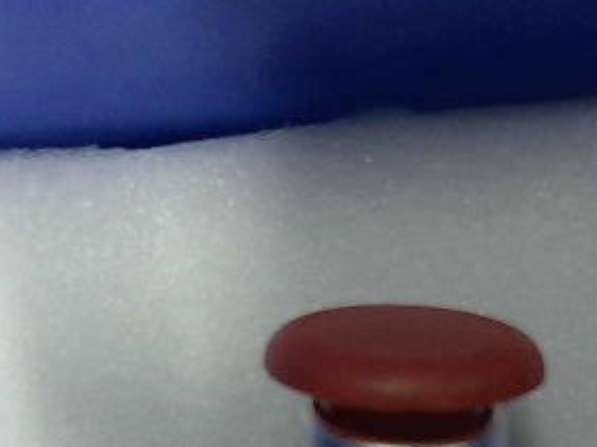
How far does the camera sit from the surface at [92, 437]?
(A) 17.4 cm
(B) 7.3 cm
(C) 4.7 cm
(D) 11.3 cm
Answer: A
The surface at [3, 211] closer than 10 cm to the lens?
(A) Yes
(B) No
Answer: B
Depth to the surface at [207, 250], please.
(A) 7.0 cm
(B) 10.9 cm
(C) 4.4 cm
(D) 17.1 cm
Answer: D
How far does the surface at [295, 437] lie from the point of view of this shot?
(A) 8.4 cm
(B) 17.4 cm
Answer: B
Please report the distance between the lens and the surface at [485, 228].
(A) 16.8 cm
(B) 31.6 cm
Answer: A
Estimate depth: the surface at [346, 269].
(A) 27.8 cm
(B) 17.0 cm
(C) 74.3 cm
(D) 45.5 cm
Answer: B
